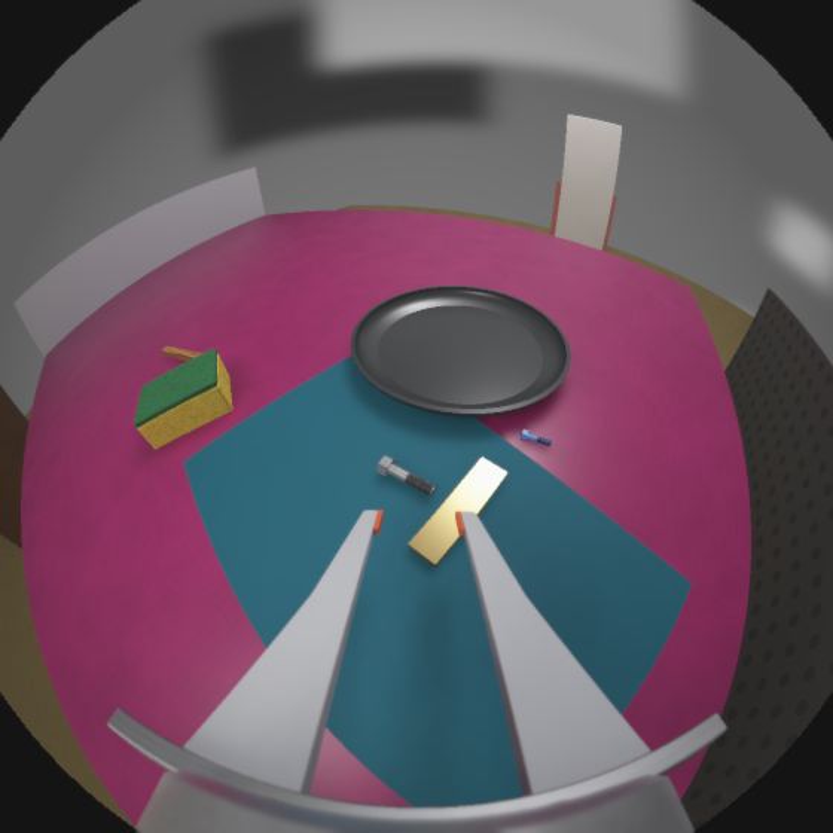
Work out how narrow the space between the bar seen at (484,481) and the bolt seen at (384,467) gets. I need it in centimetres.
1.0 cm
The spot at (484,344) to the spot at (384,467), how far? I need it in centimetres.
17.5 cm
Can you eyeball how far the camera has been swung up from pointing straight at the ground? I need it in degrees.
42 deg
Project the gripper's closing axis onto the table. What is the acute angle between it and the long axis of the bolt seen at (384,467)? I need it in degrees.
32 deg
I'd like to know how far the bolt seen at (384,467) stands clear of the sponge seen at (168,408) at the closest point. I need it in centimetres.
16.5 cm
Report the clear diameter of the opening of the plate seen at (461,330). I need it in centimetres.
21.1 cm
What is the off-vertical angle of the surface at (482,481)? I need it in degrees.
90 deg
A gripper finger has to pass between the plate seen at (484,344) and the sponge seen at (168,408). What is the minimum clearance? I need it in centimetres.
12.7 cm
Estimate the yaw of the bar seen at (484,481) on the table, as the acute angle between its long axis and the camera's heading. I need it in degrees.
42 deg
